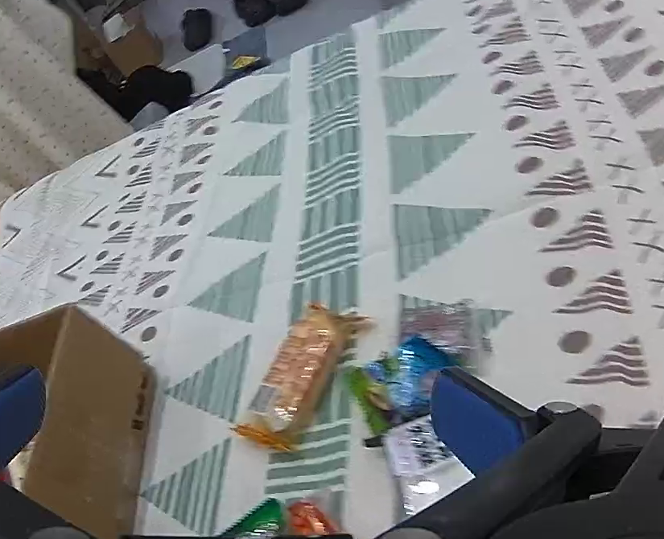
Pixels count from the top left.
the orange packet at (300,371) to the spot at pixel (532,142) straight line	228mm
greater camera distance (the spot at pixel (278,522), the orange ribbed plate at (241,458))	Not in view
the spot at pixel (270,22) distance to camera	1860mm
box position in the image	(91,419)
